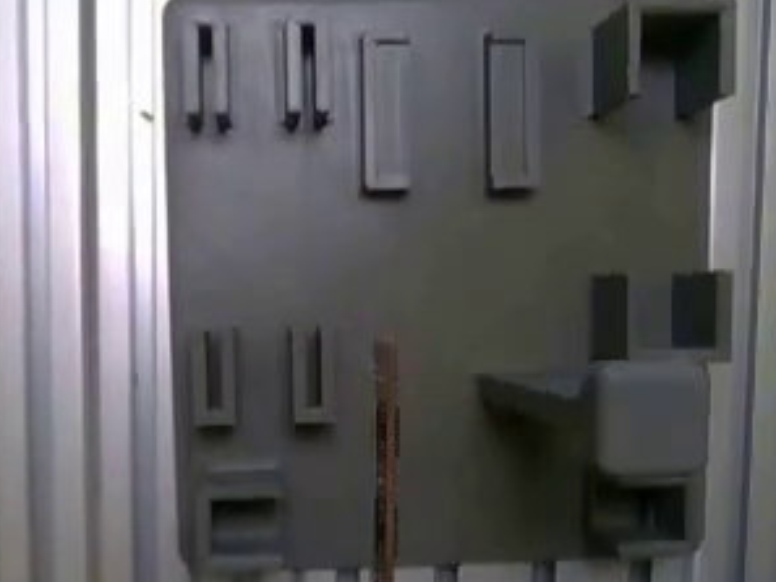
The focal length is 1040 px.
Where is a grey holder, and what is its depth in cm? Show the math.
Position in the image: (461, 178)
Edge pixels: (170, 283), (721, 278)
Size in pixels = √((721 − 170)² + (283 − 278)²) = 551 px
True size ≈ 19.9 cm
Depth = focal length × true size ÷ size in pixels = 1040 × 19.9 ÷ 551 = 37.6 cm
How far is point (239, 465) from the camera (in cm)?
39.3
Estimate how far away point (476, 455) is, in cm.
39.8
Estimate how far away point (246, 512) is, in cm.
38.9
